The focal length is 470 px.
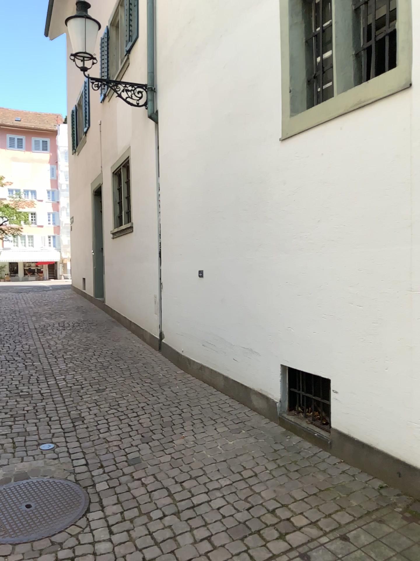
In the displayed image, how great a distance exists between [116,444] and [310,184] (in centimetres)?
253

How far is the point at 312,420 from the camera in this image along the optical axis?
364 cm

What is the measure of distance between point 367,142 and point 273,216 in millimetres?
1118

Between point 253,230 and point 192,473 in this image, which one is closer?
point 192,473

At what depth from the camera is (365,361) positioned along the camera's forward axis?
3020 millimetres

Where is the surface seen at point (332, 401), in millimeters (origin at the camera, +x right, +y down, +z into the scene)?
(862, 864, 3299)

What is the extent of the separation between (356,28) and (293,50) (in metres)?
0.55

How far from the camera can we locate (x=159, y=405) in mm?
4473

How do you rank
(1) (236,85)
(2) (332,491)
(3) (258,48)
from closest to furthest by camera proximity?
(2) (332,491)
(3) (258,48)
(1) (236,85)

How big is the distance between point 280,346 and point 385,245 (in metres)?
1.38

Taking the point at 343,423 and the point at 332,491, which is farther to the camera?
the point at 343,423

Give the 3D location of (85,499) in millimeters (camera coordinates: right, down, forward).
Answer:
(-798, 1401, 2961)

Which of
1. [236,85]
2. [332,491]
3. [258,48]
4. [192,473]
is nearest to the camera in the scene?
[332,491]

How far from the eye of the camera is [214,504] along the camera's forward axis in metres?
2.80

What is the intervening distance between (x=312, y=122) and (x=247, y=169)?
0.95 meters

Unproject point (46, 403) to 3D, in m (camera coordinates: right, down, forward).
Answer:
(-1.63, 1.22, 4.59)

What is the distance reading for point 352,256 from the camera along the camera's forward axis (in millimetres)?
3111

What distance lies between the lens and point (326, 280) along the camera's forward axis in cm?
335

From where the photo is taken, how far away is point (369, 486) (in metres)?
2.84

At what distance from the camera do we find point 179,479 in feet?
10.2

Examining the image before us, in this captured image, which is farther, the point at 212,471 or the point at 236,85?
the point at 236,85

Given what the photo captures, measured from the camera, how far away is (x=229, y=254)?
465 centimetres

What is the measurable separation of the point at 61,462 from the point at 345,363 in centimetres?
220
